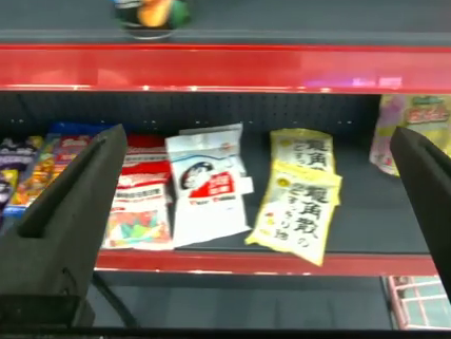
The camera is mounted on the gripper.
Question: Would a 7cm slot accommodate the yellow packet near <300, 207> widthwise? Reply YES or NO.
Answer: NO

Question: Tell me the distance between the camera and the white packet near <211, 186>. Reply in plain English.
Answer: I'd estimate 64.8cm.

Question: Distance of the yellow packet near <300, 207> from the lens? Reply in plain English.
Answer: Somewhere near 63.5cm.

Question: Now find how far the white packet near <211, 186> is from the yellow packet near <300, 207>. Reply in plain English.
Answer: approx 16.9cm

